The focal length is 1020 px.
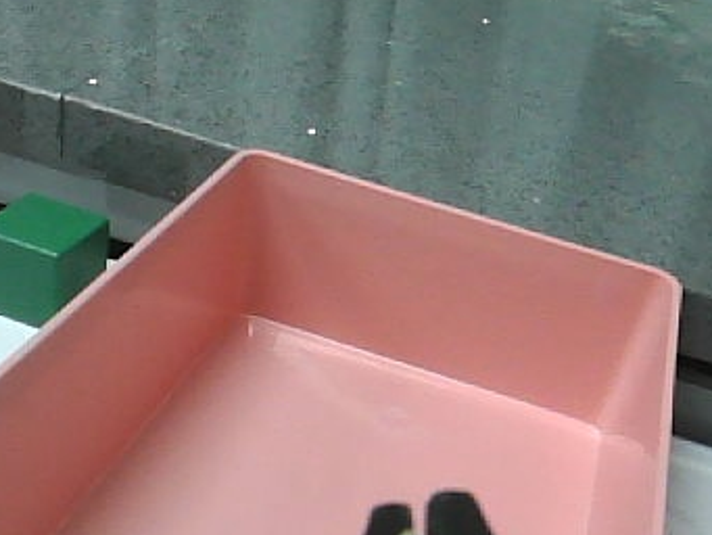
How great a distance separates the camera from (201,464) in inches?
18.80

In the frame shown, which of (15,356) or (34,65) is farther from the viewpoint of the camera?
(34,65)

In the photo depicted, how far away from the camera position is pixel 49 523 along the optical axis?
0.42 meters

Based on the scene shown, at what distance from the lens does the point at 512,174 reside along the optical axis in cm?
59.9

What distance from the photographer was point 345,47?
740mm

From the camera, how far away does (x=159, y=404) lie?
50.5 centimetres

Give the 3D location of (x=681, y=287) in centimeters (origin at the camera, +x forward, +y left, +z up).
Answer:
(51.2, -16.6, -1.0)

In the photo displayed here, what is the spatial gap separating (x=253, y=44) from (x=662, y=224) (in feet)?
1.01

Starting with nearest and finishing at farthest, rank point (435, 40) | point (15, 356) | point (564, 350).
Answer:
point (15, 356) < point (564, 350) < point (435, 40)

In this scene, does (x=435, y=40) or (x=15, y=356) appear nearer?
(x=15, y=356)

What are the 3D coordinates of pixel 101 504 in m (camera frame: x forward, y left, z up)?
(0.449, 0.109, -0.102)

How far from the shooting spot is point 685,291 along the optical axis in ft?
1.68

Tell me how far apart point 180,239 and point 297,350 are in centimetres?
11.6

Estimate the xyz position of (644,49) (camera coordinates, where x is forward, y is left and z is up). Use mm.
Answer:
(862, -245, 186)

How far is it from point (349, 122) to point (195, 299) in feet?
0.56

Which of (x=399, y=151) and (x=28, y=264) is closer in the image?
(x=28, y=264)

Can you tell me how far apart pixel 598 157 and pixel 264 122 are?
0.693ft

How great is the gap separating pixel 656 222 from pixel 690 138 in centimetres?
15.2

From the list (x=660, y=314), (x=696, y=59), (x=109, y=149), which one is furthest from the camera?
(x=696, y=59)

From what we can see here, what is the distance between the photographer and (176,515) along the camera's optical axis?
44.9cm

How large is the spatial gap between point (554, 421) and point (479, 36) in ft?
1.26

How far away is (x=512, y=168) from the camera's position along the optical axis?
60.8 centimetres

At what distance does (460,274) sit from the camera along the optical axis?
20.93 inches
